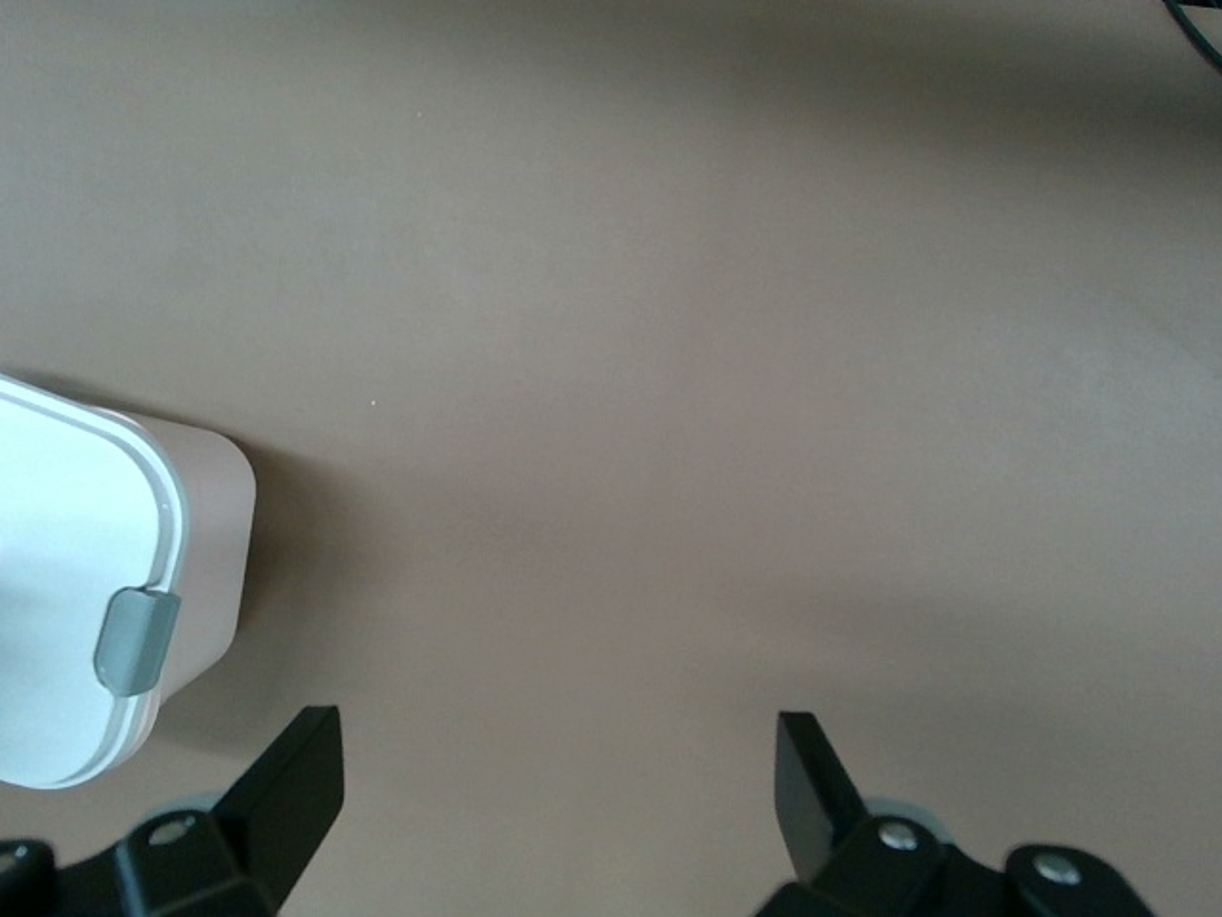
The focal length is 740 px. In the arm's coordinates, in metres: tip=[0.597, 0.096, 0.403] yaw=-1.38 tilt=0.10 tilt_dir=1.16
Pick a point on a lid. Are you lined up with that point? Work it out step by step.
Lid: at (90, 491)
Going straight down, the gripper lands at: (642, 508)
Offset right in the picture ≈ -0.320 m
Offset up in the picture ≈ 0.031 m
Picture right, in the arm's axes = (cos(yaw), sin(yaw)) = (cos(-1.38), sin(-1.38)) = (0.190, -0.982)
Picture up, in the arm's axes = (-sin(yaw), cos(yaw)) = (0.982, 0.190)
Move = offset right × picture right + offset up × picture up = -0.320 × (0.190, -0.982) + 0.031 × (0.982, 0.190) = (-0.030, 0.320) m
Target = tip + move = (0.597, 0.096) + (-0.030, 0.320) = (0.567, 0.416) m
Length of the move = √((-0.030)² + 0.320²) = 0.321 m
Lined up (within 0.02 m)? 0.321 ≥ 0.02, so no
